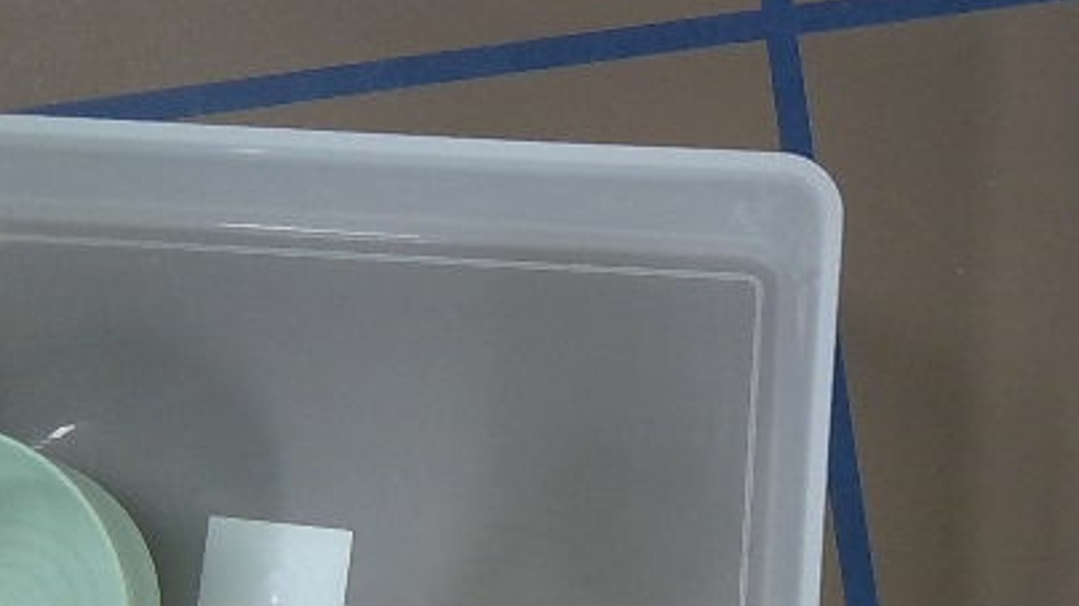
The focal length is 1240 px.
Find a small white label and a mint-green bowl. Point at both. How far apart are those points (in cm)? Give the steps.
Small white label: pixel (276, 577), depth ≈ 38.7 cm
Mint-green bowl: pixel (9, 577), depth ≈ 38.6 cm
Gap in the image plane ≈ 8.3 cm
Depth gap = 38.7 − 38.6 = 0.1 cm
Total distance = √(gap in the image plane² + depth gap²) = √(8.3² + 0.1²) = 8.3 cm
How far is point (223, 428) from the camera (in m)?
0.391
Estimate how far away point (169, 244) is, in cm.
39.4
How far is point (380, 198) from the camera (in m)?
0.347
